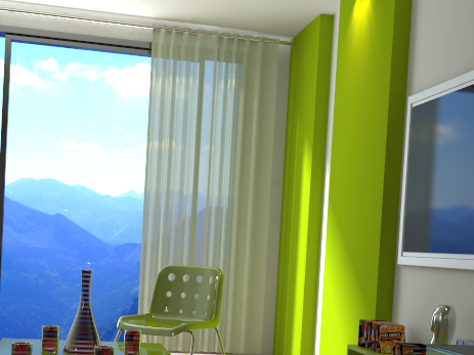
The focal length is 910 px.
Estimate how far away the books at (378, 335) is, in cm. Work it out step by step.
Endpoints: (358, 337), (404, 337)
Physical span ≈ 24.8 cm
Apparent span = 404 - 358 = 46 px
Depth = focal length · physical span / apparent span = 910 · 24.8 / 46 = 490.6 cm
